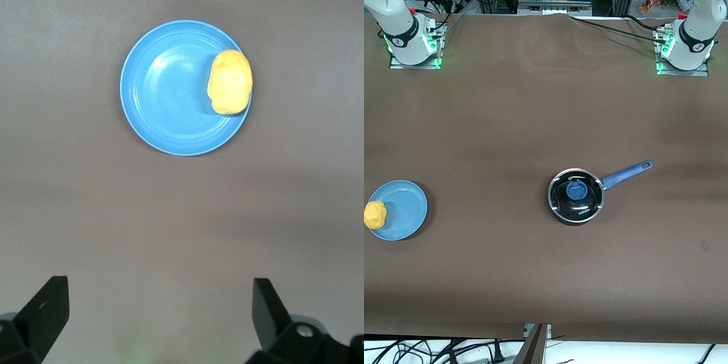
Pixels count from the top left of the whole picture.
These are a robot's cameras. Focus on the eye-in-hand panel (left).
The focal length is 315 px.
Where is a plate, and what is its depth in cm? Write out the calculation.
Location: (167, 92)
Opposite edges: (168, 22), (198, 155)
Apparent span = √((198 − 168)² + (155 − 22)²) = 136 px
Physical span ≈ 20.2 cm
Distance = focal length × physical span / apparent span = 315 × 20.2 / 136 = 46.8 cm
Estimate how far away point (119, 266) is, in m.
0.575
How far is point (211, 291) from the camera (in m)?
0.584
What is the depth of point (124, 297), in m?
0.592
